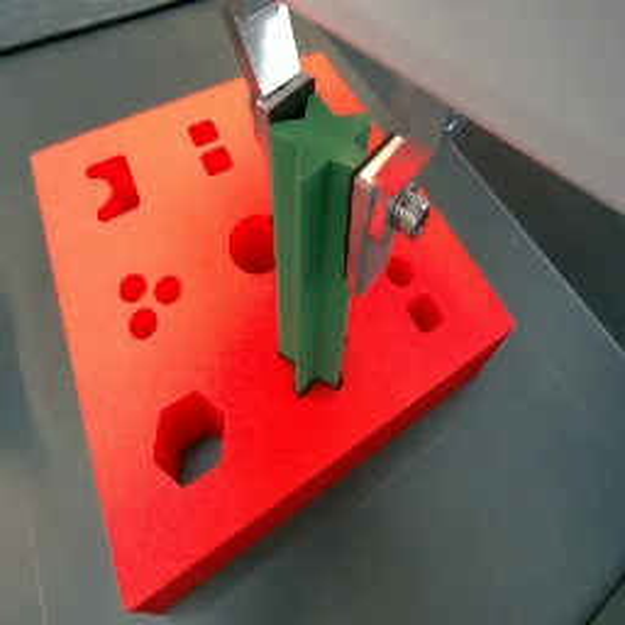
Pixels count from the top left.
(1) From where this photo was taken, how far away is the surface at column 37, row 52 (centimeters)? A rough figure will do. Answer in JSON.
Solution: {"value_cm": 37}
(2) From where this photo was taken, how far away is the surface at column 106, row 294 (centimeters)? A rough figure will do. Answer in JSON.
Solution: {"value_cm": 21}
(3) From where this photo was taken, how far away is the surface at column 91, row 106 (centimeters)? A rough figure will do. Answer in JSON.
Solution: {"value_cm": 35}
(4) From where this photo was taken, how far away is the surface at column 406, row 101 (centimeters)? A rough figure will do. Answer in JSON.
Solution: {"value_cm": 10}
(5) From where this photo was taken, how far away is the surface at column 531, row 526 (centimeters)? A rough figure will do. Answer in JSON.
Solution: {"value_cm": 23}
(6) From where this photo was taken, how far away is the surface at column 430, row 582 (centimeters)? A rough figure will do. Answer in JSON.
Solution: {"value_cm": 21}
